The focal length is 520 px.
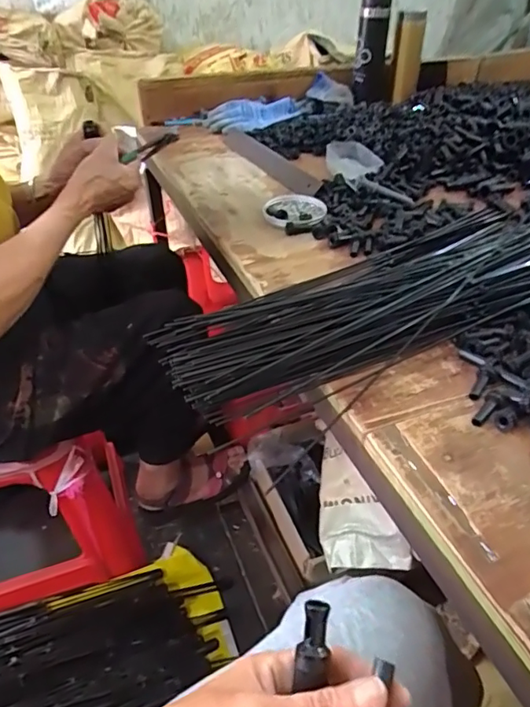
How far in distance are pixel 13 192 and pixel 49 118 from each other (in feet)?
3.569

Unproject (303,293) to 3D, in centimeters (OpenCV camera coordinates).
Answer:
(4.3, -6.6, 58.3)

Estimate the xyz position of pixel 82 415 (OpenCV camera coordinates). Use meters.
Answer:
(-0.266, 0.091, 0.765)

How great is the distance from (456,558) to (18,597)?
897mm

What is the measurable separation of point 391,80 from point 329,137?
0.333 meters

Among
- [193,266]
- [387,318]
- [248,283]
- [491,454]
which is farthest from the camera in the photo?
[193,266]

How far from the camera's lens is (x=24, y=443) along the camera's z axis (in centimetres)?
74.3

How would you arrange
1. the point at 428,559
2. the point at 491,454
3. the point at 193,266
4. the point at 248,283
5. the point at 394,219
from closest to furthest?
the point at 428,559, the point at 491,454, the point at 248,283, the point at 394,219, the point at 193,266

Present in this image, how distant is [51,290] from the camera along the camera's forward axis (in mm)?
871

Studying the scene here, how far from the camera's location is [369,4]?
1026mm

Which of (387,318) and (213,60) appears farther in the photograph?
(213,60)

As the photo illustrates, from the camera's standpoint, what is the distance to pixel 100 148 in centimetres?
67.8

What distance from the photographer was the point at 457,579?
0.361m

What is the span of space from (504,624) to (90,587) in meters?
0.886

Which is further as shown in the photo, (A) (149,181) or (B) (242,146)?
(A) (149,181)

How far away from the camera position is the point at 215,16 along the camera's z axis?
2166 mm

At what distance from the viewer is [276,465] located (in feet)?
3.413

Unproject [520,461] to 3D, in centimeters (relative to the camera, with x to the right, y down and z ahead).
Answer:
(20.5, 8.7, 41.8)

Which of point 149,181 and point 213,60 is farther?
point 213,60

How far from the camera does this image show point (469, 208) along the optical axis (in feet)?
2.464

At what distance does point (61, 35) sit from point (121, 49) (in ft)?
0.689

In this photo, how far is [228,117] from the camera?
102.9cm

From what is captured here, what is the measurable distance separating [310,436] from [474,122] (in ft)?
2.228
